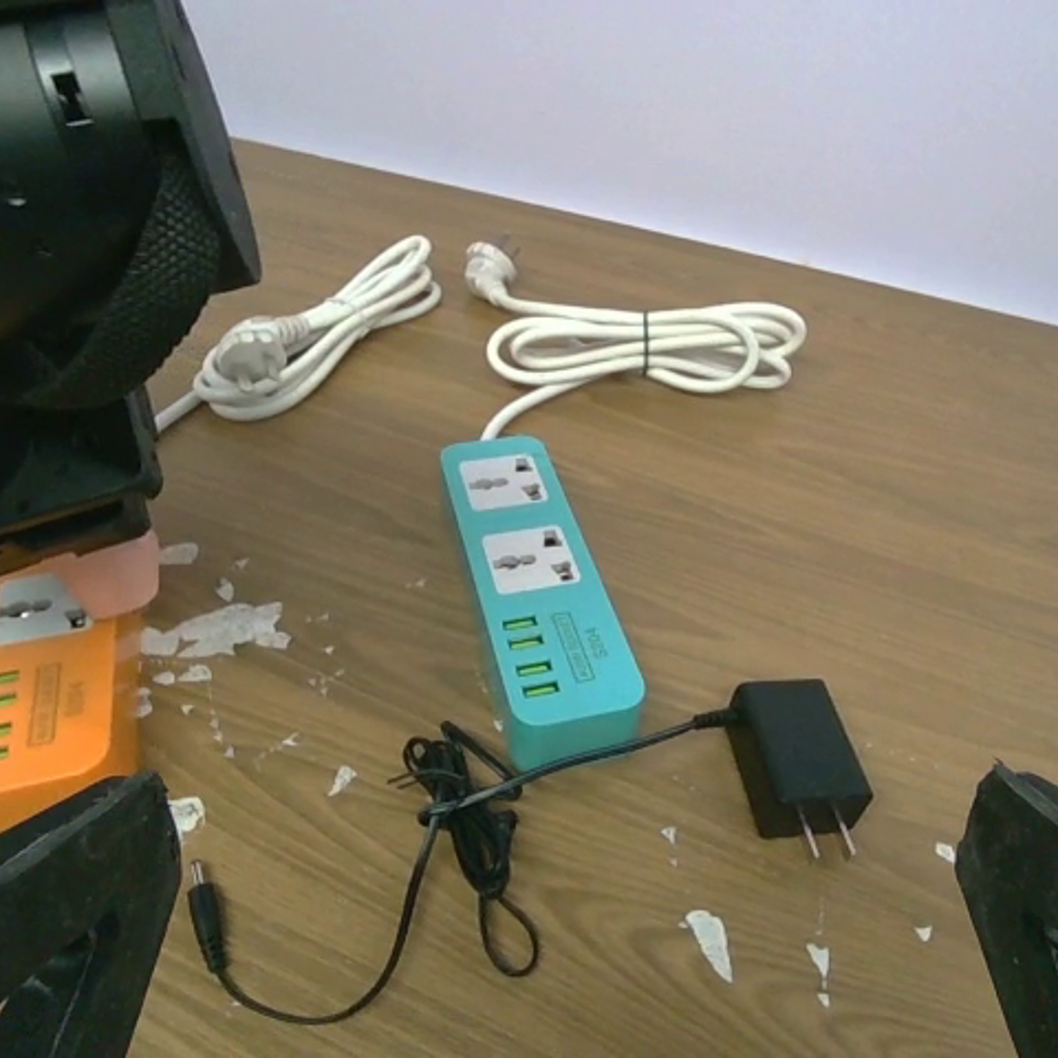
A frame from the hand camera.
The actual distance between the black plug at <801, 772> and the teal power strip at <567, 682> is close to 84mm.
